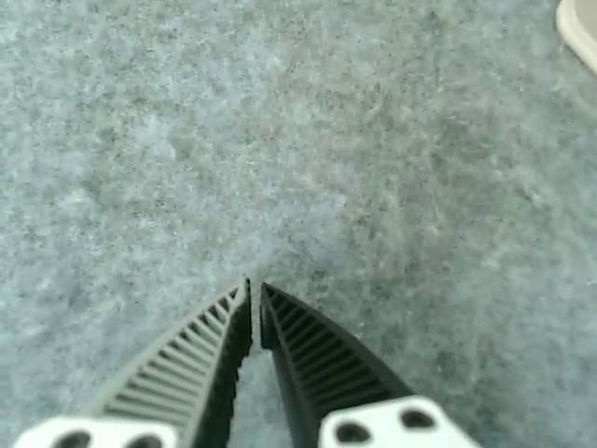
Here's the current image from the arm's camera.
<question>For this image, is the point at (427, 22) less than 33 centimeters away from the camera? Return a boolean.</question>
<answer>True</answer>
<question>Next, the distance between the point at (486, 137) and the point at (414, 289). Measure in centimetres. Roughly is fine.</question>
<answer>6</answer>
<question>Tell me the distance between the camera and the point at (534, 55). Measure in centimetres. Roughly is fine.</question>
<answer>16</answer>
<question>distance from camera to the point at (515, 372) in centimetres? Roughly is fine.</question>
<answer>14</answer>
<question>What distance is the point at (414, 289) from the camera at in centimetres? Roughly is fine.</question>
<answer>14</answer>
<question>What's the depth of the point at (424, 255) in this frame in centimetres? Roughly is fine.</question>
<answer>14</answer>
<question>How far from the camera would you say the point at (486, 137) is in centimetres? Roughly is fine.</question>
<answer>15</answer>
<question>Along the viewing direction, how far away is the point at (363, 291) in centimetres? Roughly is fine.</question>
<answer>14</answer>
